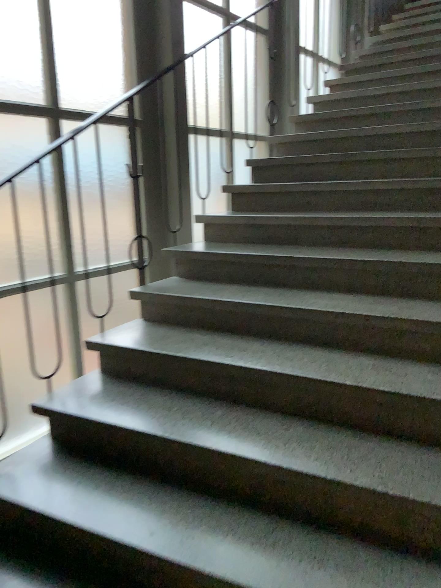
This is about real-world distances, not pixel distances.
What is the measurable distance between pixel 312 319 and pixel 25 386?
4.00ft

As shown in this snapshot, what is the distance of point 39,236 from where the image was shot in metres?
2.19

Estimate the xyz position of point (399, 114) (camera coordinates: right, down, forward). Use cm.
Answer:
(117, -112, 318)

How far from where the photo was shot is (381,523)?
52.6 inches

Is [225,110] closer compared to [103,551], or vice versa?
[103,551]

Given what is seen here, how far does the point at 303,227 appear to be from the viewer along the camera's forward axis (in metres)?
2.58

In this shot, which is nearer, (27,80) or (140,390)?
(140,390)

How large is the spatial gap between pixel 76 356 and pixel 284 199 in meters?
1.49

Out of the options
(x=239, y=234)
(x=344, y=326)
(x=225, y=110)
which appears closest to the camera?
(x=344, y=326)

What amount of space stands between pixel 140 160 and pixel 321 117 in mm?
1438

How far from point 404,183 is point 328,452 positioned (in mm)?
1653

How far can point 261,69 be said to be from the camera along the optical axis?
4109mm

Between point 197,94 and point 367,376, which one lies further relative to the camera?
point 197,94

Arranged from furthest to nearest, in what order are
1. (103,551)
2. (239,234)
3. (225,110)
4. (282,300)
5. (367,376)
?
(225,110) > (239,234) > (282,300) > (367,376) > (103,551)

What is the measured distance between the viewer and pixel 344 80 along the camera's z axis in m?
4.15

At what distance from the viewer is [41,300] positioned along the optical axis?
2105 millimetres

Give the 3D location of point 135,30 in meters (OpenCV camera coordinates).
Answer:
(-0.49, -1.51, 2.88)

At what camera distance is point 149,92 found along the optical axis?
2740 mm

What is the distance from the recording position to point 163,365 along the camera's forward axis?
193cm

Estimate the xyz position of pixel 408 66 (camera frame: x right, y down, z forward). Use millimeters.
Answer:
(1510, -1762, 3914)

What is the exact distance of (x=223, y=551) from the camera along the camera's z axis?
51.5 inches

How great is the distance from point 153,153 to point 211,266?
77 cm

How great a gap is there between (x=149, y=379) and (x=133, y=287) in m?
0.97
